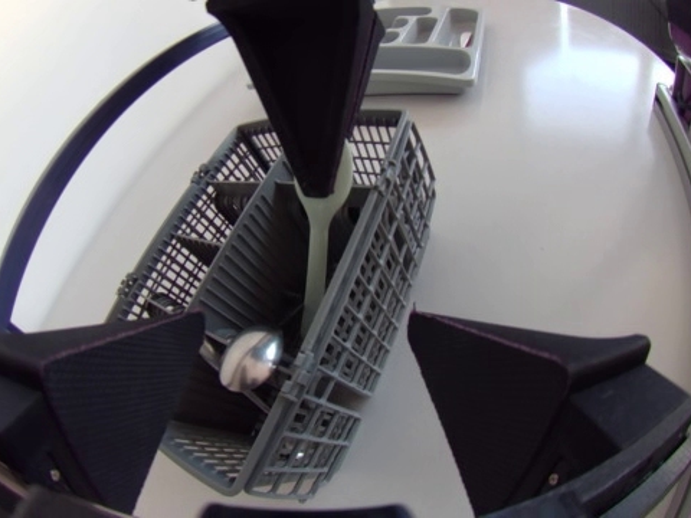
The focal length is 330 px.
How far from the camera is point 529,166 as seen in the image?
0.886 feet

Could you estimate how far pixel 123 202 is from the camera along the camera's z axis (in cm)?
53.6

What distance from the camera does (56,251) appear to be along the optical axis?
1.476ft

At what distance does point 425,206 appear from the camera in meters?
0.22

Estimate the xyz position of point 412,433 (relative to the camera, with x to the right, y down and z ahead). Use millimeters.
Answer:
(47, 117, 193)

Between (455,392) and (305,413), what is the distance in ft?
0.24

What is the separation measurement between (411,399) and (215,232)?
0.19 meters

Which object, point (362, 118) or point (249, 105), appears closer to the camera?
point (362, 118)

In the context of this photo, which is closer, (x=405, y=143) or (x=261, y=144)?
(x=405, y=143)

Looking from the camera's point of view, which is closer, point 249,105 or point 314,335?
point 314,335

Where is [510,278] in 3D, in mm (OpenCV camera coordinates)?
(126, 16, 227)

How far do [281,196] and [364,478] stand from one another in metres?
0.20

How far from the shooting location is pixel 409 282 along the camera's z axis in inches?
8.38

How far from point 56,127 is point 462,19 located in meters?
0.79

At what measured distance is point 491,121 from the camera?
1.034 feet

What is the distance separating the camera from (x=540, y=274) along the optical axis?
218mm

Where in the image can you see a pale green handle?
(315, 259)

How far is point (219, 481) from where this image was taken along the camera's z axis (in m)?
0.10
